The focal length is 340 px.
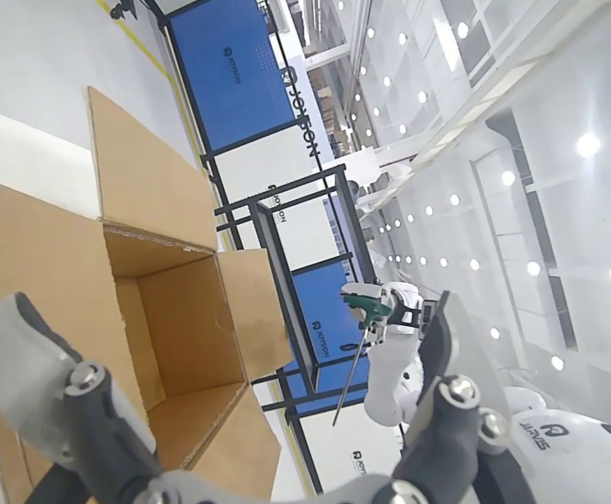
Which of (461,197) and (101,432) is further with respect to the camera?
(461,197)

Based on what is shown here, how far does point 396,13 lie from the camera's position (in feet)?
16.578

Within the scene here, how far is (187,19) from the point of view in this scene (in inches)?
131.34

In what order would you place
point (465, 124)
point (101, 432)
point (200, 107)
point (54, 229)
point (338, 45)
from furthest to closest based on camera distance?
point (338, 45), point (465, 124), point (200, 107), point (54, 229), point (101, 432)

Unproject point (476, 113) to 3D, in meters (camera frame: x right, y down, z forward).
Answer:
(2.276, -1.853, 4.748)

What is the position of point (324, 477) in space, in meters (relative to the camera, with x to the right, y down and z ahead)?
(0.209, 2.314, 3.244)

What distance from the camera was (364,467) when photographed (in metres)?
3.232

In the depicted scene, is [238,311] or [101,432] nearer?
[101,432]

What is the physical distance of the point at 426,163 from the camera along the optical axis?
5978mm

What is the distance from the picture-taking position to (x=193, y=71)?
3331 millimetres

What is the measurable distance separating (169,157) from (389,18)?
609.3 cm

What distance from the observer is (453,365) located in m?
0.093

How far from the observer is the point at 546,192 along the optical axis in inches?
176.30

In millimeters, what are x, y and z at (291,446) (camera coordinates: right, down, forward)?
(-138, 1973, 3235)

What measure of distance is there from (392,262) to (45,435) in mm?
6917

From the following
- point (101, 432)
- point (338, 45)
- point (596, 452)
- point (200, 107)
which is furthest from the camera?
point (338, 45)

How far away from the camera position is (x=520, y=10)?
3807mm

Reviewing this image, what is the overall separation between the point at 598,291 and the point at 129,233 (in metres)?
5.340

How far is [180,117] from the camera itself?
3080 mm

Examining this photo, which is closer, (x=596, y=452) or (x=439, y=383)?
(x=439, y=383)

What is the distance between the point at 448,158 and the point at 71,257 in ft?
20.421

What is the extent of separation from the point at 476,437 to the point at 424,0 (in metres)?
5.792

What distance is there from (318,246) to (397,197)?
3.932 meters
